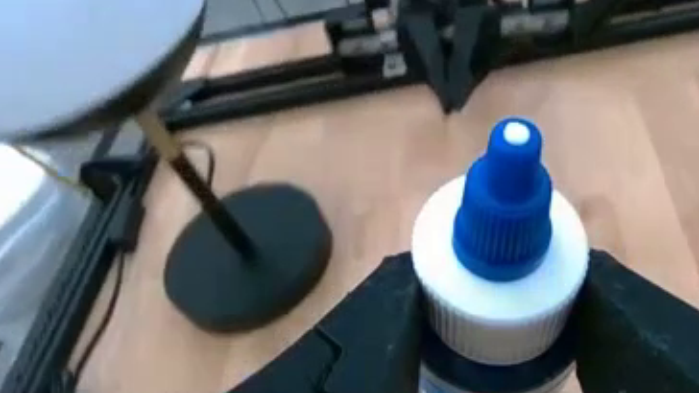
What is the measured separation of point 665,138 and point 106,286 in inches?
21.53

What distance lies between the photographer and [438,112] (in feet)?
2.160

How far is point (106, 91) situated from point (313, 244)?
0.242m

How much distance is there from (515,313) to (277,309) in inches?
18.25

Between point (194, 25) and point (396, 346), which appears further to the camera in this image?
point (194, 25)

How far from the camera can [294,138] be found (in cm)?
71.0

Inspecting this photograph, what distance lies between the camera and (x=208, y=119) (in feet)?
2.547

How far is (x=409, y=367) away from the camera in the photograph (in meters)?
0.088

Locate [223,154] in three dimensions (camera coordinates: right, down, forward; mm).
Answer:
(-141, -49, 734)

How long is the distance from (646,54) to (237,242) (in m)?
0.450

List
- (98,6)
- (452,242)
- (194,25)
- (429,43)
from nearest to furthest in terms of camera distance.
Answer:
1. (452,242)
2. (98,6)
3. (194,25)
4. (429,43)

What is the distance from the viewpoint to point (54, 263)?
4.257 ft

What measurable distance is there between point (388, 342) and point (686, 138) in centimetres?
54.0

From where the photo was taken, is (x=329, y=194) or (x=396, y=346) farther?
(x=329, y=194)

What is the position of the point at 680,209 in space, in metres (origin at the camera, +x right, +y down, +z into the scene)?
(0.269, 0.012, 0.476)

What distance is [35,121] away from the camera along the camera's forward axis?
14.40 inches

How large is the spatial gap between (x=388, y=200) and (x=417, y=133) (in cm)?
9.3

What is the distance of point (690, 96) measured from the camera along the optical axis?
55.1cm

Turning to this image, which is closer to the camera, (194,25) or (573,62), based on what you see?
(194,25)

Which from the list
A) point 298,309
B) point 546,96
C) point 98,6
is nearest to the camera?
point 98,6

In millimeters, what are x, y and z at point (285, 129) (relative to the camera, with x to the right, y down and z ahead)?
(-71, -78, 727)

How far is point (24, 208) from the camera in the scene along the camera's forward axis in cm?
124.5

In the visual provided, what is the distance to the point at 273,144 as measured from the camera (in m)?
0.714
